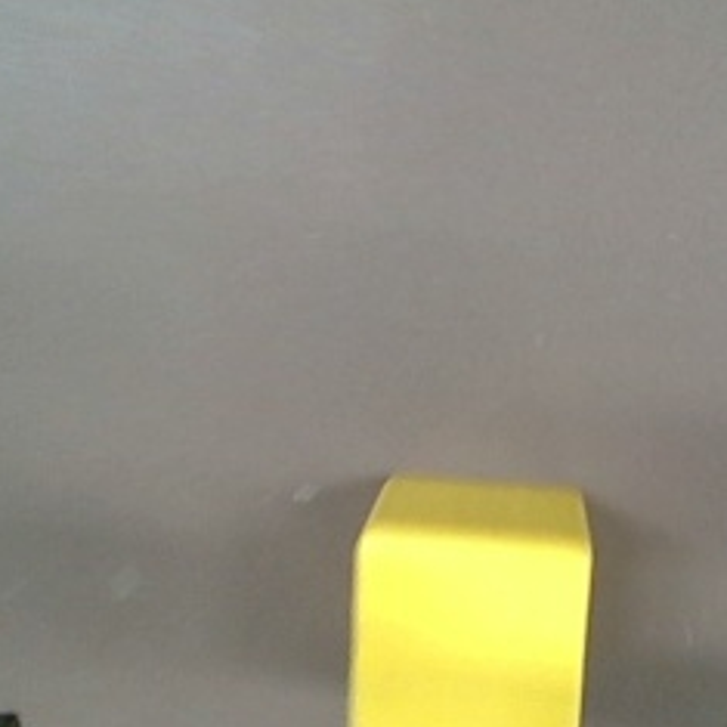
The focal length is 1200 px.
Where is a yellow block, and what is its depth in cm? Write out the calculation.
Pixel: (474, 573)
Opposite edges: (355, 614), (586, 632)
Size in the image = √((586 − 355)² + (632 − 614)²) = 232 px
Actual size ≈ 4.9 cm
Depth = focal length × actual size / size in the image = 1200 × 4.9 / 232 = 25.3 cm
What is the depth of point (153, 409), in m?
0.305
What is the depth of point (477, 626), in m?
0.252
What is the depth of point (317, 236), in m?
0.297
